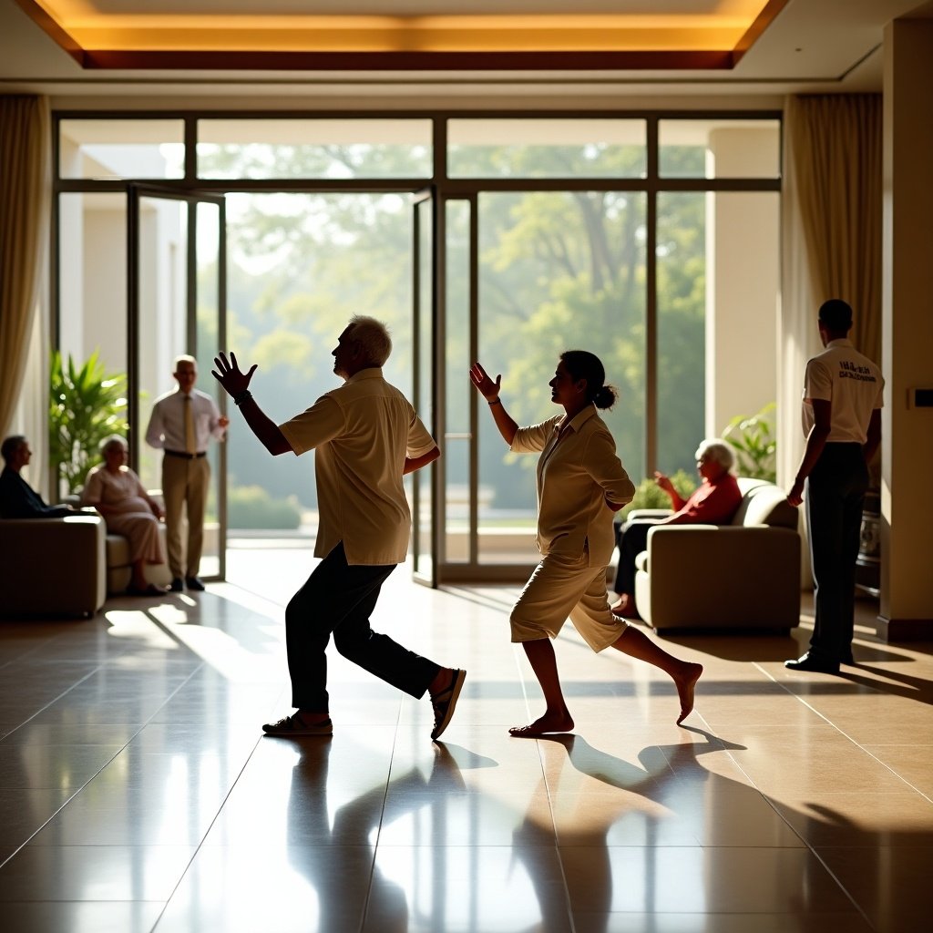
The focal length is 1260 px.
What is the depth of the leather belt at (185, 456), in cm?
871.1
